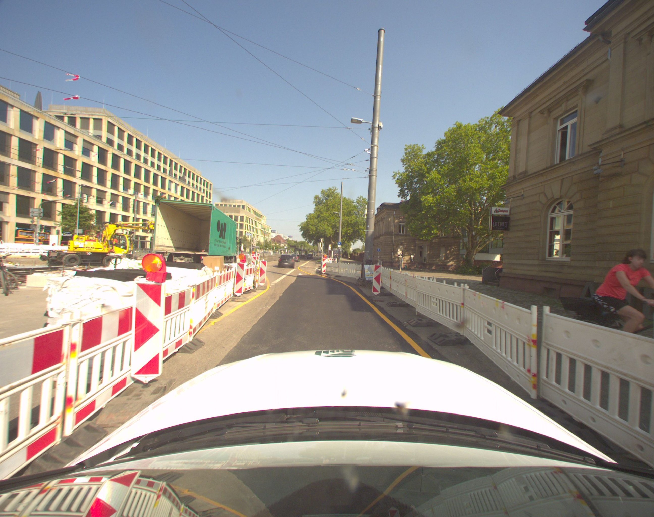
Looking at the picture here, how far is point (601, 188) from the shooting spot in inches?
344

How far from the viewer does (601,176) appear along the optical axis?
875 centimetres

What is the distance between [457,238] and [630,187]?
35530 millimetres

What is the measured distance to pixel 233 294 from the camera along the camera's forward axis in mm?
8486

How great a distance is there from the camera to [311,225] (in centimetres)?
5609

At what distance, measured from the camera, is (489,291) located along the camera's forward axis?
477 inches

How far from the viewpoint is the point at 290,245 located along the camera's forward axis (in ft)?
223

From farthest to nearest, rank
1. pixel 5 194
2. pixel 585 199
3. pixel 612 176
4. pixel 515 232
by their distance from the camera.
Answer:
pixel 5 194, pixel 515 232, pixel 585 199, pixel 612 176

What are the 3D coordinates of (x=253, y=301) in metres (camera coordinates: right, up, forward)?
(-2.66, -1.49, 8.33)

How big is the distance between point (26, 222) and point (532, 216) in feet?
184

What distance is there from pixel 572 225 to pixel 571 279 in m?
2.23

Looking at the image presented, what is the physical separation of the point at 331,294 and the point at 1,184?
48.2 meters

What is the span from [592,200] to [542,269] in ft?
11.3

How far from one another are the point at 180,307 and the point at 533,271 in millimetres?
14879

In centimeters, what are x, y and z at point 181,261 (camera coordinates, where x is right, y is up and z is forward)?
(-730, -20, 1192)

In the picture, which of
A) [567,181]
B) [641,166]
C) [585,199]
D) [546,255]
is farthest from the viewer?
[546,255]

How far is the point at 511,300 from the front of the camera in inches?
382

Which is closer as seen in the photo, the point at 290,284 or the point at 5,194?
the point at 290,284

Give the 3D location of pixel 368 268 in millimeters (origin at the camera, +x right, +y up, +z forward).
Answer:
(1938, -578, 12857)

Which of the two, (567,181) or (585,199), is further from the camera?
(567,181)

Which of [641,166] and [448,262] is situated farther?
[448,262]

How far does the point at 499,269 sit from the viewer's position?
1574 cm

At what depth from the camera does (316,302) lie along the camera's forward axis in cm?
795
